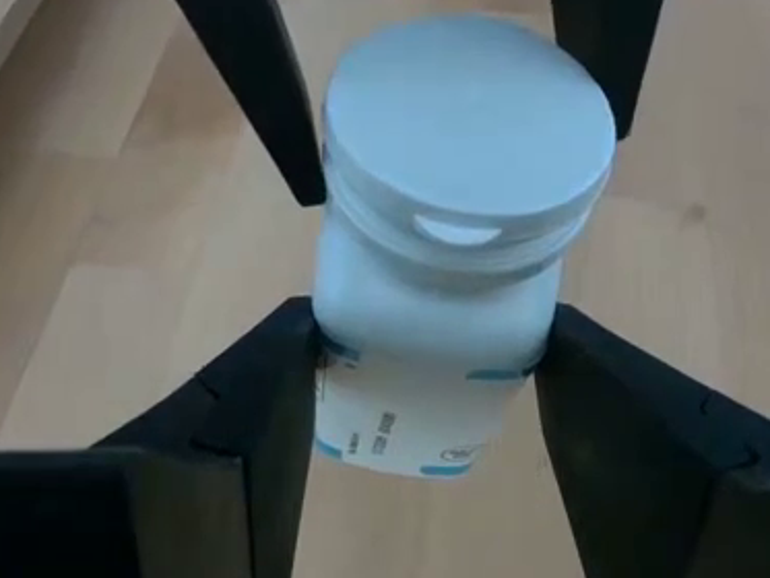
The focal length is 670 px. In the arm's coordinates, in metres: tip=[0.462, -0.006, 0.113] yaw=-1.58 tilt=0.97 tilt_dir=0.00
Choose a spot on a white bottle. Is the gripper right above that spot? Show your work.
White bottle: at (457, 252)
Where the gripper would land: (437, 333)
Gap right in the image ≈ 0.001 m
Gap up in the image ≈ -0.004 m
Image right, in the arm's axes = (cos(yaw), sin(yaw)) = (cos(-1.58), sin(-1.58)) = (-0.009, -1.000)
Image up, in the arm's axes = (-sin(yaw), cos(yaw)) = (1.000, -0.009)
Move = gap right * image right + gap up * image up = 0.001 * (-0.009, -1.000) + (-0.004) * (1.000, -0.009) = (-0.004, -0.001) m
Goal = tip + move = (0.462, -0.006) + (-0.004, -0.001) = (0.458, -0.007) m
Distance to move = sqrt((-0.004)^2 + (-0.001)^2) = 0.004 m
Lined up (within 0.02 m)? 0.004 < 0.02, so yes
